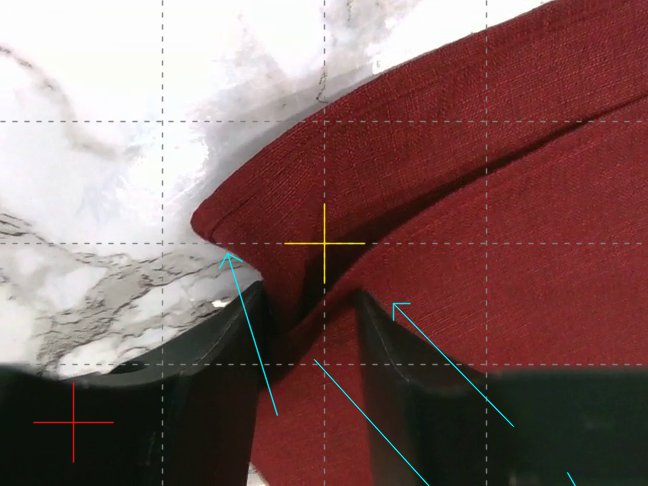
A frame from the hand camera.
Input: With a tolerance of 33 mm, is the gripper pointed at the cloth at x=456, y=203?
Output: No.
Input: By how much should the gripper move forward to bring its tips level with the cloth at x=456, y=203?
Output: 25 mm.
